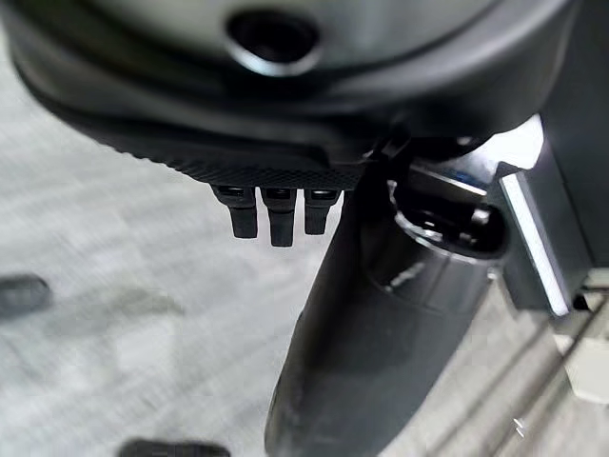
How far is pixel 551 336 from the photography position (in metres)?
1.097

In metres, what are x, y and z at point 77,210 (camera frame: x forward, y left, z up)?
(0.505, 0.422, 0.050)

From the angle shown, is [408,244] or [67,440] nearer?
[408,244]

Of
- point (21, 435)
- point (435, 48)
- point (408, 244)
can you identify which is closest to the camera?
point (435, 48)

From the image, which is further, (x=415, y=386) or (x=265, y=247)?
(x=265, y=247)

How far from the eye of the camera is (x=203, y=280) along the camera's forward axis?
1.904 ft

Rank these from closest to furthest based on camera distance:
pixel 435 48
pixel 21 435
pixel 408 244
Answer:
pixel 435 48, pixel 408 244, pixel 21 435

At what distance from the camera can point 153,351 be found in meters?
0.530

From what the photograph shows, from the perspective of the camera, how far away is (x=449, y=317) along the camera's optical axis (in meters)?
0.075

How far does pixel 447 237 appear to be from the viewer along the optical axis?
0.074 m

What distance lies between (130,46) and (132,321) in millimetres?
593

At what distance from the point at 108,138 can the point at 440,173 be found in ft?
0.247

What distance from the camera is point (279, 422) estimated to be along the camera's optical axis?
0.404ft

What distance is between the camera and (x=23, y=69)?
0.051 metres

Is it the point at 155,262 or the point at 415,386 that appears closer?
the point at 415,386

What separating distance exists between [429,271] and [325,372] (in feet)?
0.164

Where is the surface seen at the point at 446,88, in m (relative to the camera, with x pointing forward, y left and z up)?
(0.050, -0.022, 0.026)

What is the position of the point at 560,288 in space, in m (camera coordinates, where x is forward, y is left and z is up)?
(0.903, -0.760, -0.152)

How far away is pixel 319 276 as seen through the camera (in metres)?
0.105

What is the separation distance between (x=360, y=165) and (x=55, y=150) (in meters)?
0.648

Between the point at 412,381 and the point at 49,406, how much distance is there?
0.629 meters

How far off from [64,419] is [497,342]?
3.680ft

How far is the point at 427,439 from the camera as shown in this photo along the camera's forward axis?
78.3 cm
